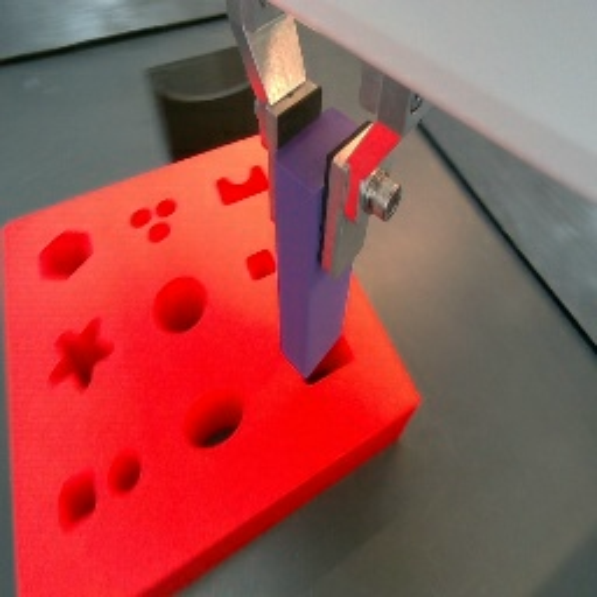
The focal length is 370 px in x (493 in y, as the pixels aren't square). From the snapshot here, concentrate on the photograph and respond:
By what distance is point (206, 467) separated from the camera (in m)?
0.205

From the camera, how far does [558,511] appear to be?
9.89 inches

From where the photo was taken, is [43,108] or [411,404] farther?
[43,108]

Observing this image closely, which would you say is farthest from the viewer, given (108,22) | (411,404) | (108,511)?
(108,22)

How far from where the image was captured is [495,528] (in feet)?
0.804

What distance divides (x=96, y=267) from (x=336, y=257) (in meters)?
0.207

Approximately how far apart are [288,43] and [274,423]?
156 mm

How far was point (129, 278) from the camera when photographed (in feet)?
0.853

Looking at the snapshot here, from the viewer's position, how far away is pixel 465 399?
0.285 meters

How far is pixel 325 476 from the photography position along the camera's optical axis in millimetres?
223

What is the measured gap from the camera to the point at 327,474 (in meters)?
0.221

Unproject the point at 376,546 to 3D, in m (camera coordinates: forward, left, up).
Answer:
(0.236, -0.055, -0.120)

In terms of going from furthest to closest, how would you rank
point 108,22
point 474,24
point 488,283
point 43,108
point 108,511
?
point 108,22 → point 43,108 → point 488,283 → point 108,511 → point 474,24

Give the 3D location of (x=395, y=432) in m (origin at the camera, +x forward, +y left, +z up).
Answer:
(0.250, -0.071, -0.068)

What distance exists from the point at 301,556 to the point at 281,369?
0.090m

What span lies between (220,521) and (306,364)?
0.079 metres

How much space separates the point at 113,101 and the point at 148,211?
0.215 m

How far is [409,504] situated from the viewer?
249 mm

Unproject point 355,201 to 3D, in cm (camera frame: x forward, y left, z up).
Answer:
(10.9, -1.9, 2.2)

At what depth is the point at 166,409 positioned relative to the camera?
21.9 cm

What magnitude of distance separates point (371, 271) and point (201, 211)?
15.7 centimetres

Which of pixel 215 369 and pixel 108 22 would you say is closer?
pixel 215 369

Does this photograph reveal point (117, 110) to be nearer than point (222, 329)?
No
